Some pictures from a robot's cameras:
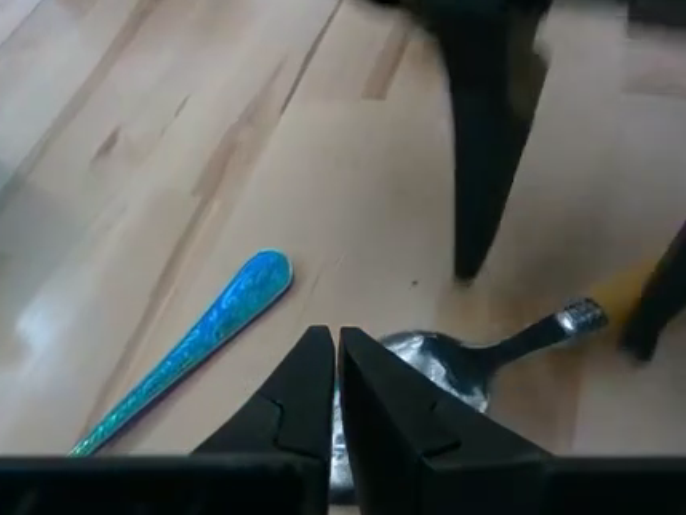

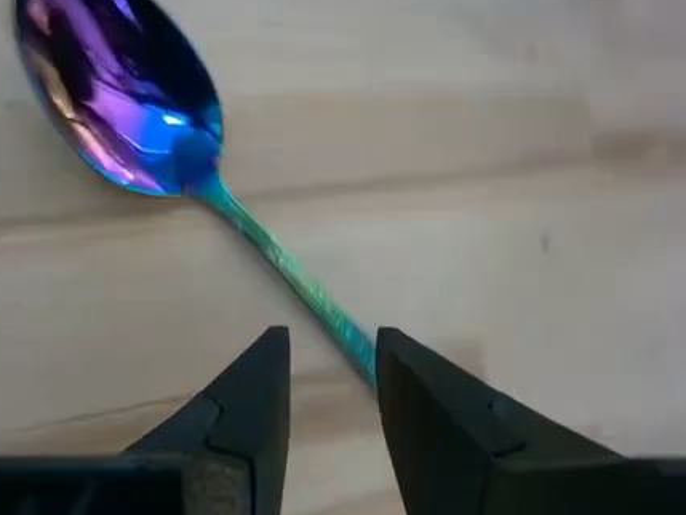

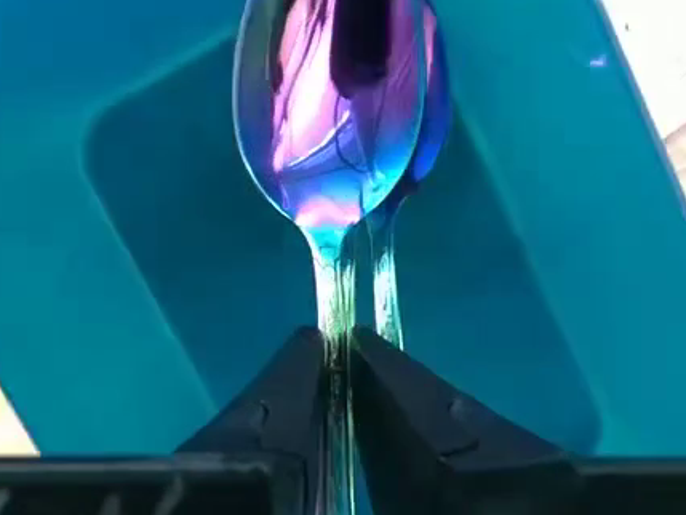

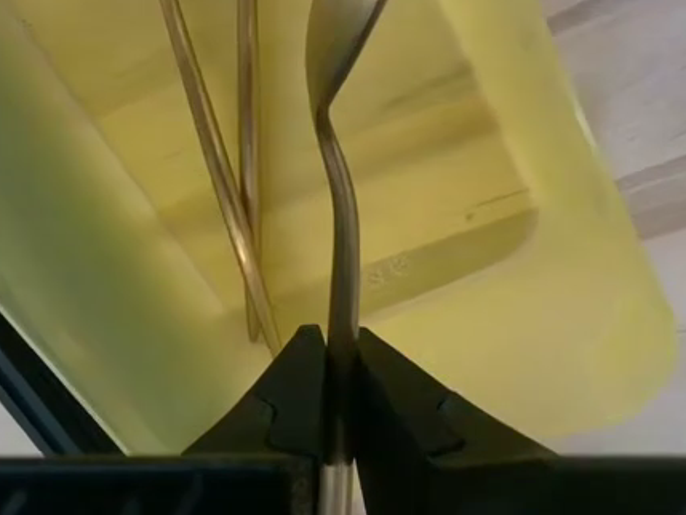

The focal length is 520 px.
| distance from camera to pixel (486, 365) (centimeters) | 19.2 |
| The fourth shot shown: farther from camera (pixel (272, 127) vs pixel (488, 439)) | pixel (272, 127) |
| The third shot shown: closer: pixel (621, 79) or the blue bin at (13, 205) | pixel (621, 79) |
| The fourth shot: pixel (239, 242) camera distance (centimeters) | 17.1 |
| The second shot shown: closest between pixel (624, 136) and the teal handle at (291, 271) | teal handle at (291, 271) |
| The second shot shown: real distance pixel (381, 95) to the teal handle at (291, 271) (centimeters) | 6.9 |
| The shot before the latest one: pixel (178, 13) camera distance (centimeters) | 12.6 |
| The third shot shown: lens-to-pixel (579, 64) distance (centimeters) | 9.6 |
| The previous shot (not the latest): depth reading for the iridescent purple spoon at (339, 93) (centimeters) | 10.3 |
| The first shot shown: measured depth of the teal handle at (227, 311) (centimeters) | 17.6 |
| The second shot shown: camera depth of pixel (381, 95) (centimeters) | 17.8 |
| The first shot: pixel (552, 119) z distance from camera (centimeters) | 20.5 |
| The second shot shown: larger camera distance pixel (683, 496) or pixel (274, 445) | pixel (274, 445) |
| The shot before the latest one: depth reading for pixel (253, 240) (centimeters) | 15.3 |
